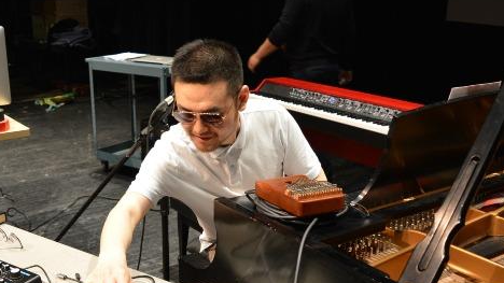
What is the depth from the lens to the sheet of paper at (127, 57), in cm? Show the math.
Opposite edges: (106, 59), (146, 54)
Physical size across the view ≈ 29.8 cm
Apparent size = √((146 − 106)² + (59 − 54)²) = 40 px
Focal length ≈ 630 px
Depth = focal length × physical size / apparent size = 630 × 29.8 / 40 = 469.4 cm
